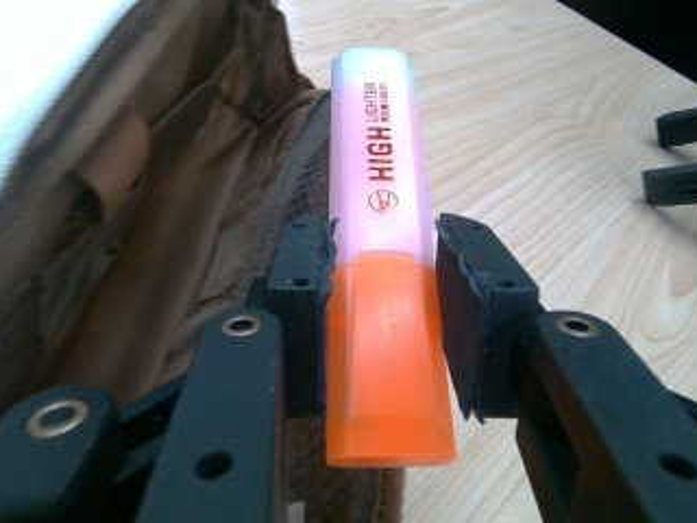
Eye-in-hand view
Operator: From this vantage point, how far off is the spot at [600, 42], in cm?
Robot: Roughly 45.7 cm
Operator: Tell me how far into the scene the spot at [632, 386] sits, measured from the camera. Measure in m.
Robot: Roughly 0.061 m
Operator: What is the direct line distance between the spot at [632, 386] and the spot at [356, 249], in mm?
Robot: Roughly 54 mm
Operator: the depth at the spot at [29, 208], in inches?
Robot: Roughly 3.2 in
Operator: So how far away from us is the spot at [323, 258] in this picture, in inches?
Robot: Roughly 3.7 in
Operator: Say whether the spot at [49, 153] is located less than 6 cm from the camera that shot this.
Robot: No
